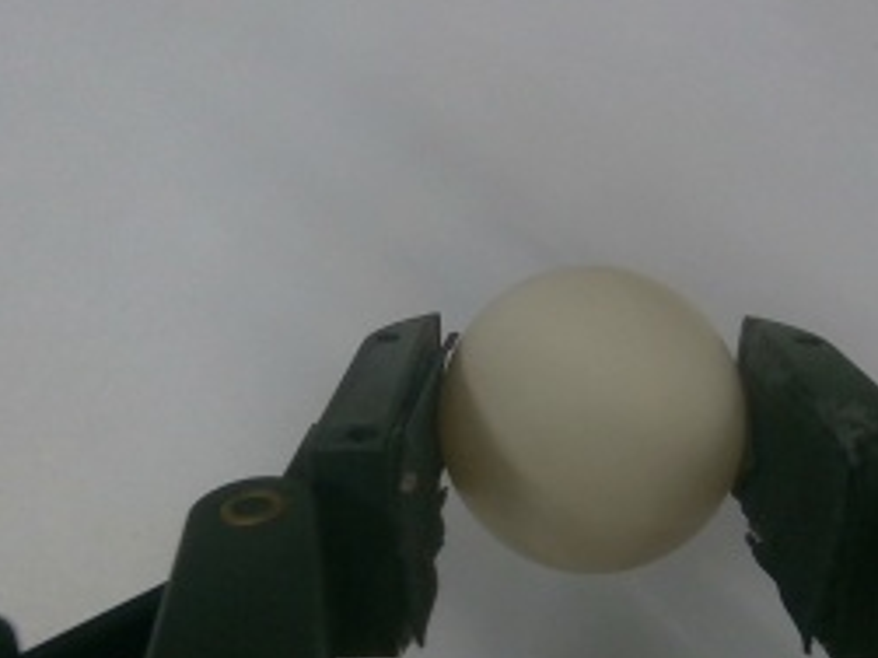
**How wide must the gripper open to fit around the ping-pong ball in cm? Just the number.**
3.7

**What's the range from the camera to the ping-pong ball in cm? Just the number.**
8.8

